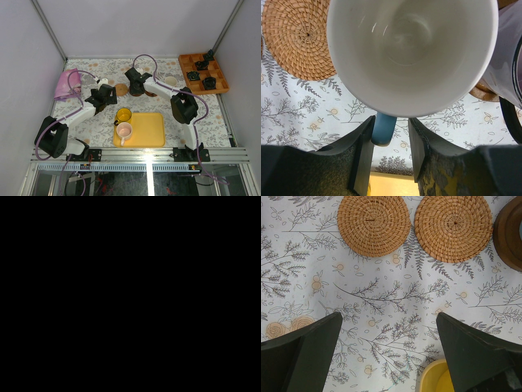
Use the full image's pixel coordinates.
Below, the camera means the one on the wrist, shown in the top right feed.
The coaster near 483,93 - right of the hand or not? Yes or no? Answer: Yes
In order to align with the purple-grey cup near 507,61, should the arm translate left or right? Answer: Confirmed: right.
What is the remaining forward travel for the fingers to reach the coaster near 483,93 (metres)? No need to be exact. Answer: Roughly 0.04 metres ahead of the tips.
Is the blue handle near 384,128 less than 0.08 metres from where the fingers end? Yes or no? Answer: Yes
